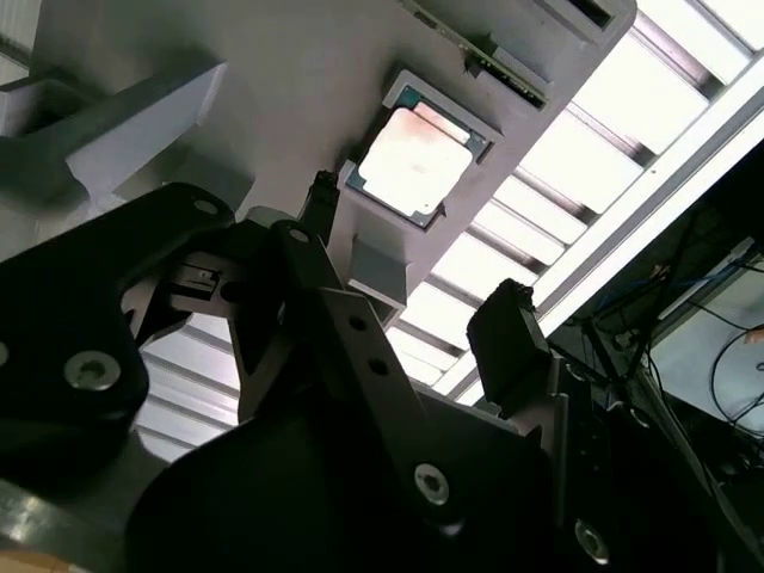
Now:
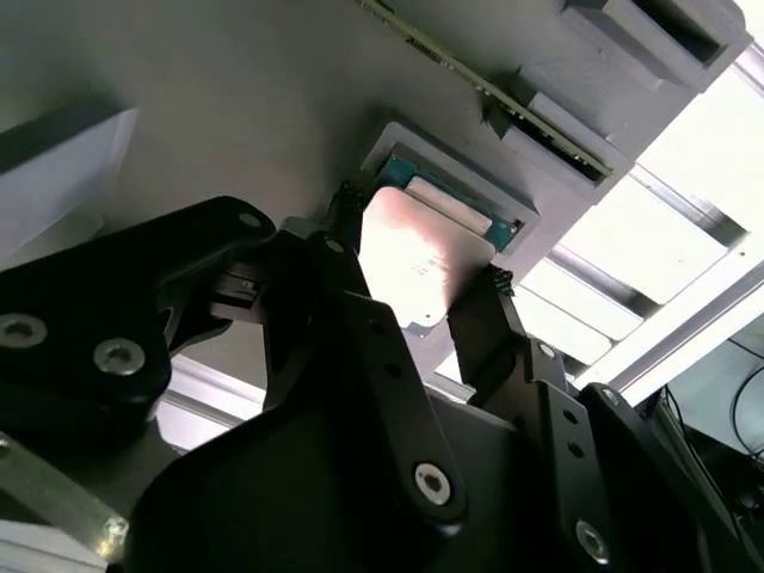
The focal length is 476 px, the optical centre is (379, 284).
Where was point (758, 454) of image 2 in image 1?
[736, 421]
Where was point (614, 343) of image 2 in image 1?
[566, 247]
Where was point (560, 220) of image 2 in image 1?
[521, 144]
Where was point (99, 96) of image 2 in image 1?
[201, 53]
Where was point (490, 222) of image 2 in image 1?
[468, 136]
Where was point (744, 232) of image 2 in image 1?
[655, 155]
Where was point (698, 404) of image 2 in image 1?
[678, 372]
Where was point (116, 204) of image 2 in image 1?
[204, 134]
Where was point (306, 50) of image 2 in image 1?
[346, 21]
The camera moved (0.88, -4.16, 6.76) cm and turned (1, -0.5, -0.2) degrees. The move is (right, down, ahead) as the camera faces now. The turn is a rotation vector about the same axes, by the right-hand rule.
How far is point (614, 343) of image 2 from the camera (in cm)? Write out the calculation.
In image 1: (566, 247)
Lens distortion: small
With the camera's turn undone = (566, 247) rotated by (-1, 0.5, 0.2) degrees = (571, 256)
Disparity in y = 256 - 343 = -87 px
Pixels from centre = 256 - 284 = -28 px
Depth = (focal length × move down - pixels from centre × move ahead) / disparity = (476 × (-4.16) - (-28) × 6.76) / (-87) = (-1980.16 - (-189.28)) / (-87) = -1790.88 / (-87) = 20.6 cm
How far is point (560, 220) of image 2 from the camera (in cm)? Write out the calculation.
In image 1: (521, 144)
Lens distortion: small
With the camera's turn undone = (521, 144) rotated by (-1, 0.5, 0.2) degrees = (525, 153)
Disparity in y = 153 - 220 = -67 px
Pixels from centre = 153 - 284 = -131 px
Depth = (focal length × move down - pixels from centre × move ahead) / disparity = (476 × (-4.16) - (-131) × 6.76) / (-67) = (-1980.16 - (-885.56)) / (-67) = -1094.6 / (-67) = 16.3 cm
